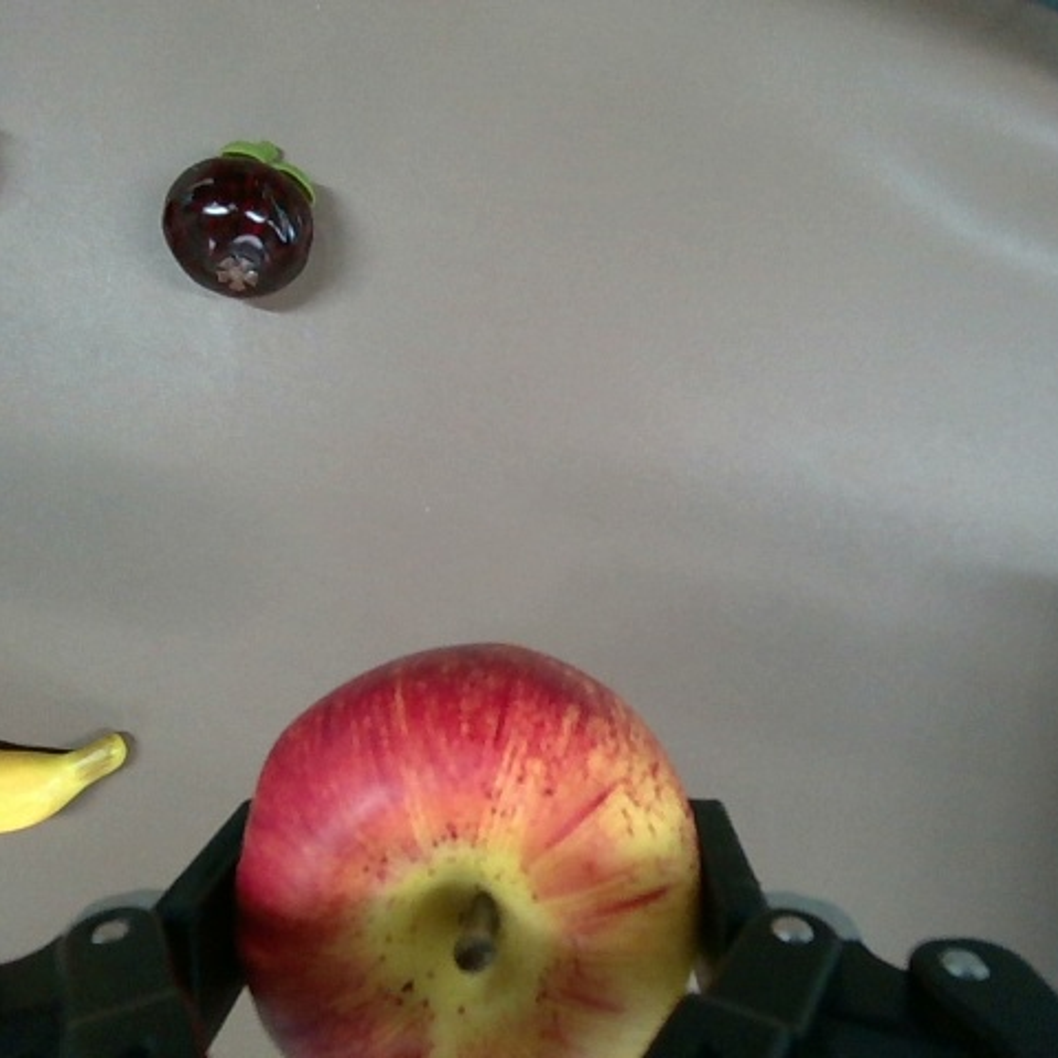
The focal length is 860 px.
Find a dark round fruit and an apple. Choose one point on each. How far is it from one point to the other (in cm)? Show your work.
Dark round fruit: pixel (234, 210), depth ~ 35.1 cm
Apple: pixel (470, 860), depth ~ 11.4 cm
Difference across the image ~ 21.3 cm
Depth difference = 35.1 - 11.4 = 23.7 cm
Total distance = sqrt(difference across the image**2 + depth difference**2) = sqrt(21.3**2 + 23.7**2) = 31.9 cm
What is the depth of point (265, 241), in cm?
35.6
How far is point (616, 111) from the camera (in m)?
0.40
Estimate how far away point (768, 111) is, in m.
0.41
